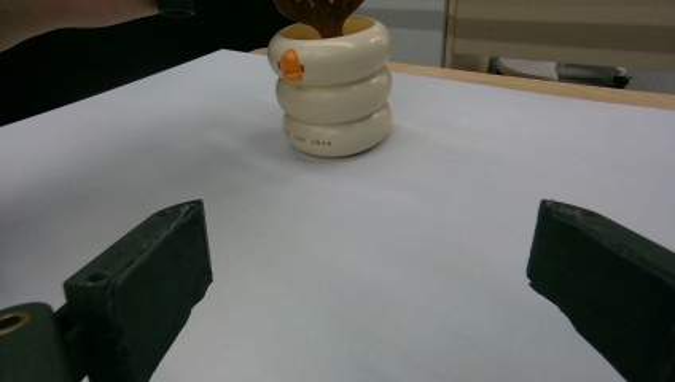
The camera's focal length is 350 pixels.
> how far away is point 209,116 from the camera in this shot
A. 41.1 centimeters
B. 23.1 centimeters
A
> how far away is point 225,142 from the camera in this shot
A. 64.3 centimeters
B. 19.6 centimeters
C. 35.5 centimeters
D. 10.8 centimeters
C
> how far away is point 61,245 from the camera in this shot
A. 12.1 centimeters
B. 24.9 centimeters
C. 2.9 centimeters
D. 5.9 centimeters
B
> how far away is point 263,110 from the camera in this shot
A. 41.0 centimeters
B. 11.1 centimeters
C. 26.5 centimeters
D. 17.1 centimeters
A
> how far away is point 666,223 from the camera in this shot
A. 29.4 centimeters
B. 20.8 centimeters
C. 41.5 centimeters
B
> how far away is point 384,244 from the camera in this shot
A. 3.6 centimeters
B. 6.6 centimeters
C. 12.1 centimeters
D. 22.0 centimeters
D
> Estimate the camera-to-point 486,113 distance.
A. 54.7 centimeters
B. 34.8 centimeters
B
